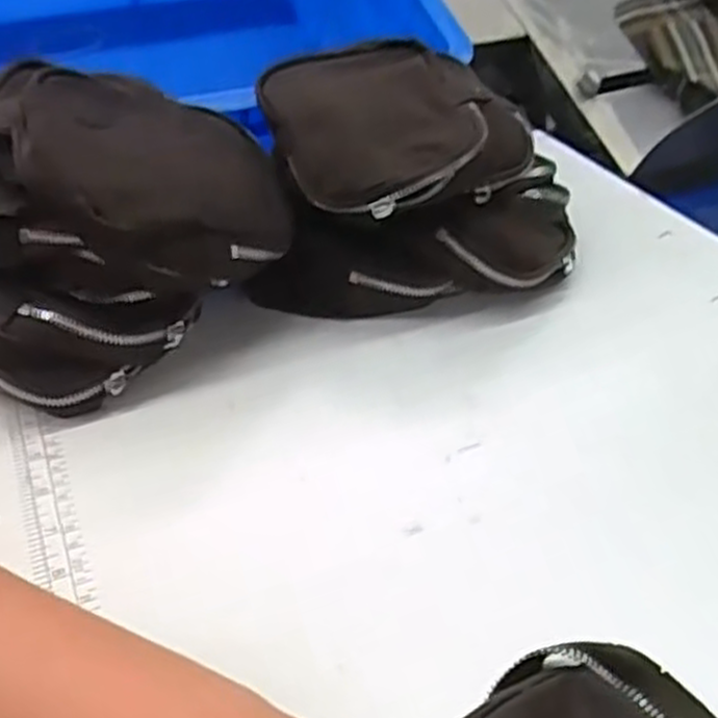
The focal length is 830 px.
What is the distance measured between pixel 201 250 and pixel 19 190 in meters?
0.091

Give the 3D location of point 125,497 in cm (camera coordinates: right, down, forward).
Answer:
(-10.5, 6.2, 37.5)

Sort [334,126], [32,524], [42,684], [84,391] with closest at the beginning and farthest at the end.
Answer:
[42,684] < [32,524] < [84,391] < [334,126]

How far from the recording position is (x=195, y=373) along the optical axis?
452 mm

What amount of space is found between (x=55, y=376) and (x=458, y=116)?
258 millimetres

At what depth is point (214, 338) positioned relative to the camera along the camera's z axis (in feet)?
1.574

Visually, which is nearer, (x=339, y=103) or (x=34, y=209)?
(x=34, y=209)

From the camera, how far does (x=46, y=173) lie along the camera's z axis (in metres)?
0.391

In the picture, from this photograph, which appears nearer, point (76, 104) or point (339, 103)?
point (76, 104)

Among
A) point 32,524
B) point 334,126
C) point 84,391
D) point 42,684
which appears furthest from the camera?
point 334,126

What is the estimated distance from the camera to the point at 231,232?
422 millimetres

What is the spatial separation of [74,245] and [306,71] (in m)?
0.195

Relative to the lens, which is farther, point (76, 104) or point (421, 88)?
point (421, 88)

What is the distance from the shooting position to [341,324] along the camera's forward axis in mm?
485

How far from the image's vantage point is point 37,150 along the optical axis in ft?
1.278

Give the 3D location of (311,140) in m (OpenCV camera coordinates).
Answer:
(-0.027, -0.125, 0.476)

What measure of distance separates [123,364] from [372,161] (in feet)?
0.556

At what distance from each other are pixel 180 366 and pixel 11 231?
4.39 inches

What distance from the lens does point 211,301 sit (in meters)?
0.501

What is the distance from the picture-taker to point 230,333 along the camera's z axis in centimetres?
48.5

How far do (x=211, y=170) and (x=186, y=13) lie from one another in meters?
0.542

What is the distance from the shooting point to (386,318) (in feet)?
1.603

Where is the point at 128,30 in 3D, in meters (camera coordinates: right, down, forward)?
(-0.244, -0.347, 0.873)
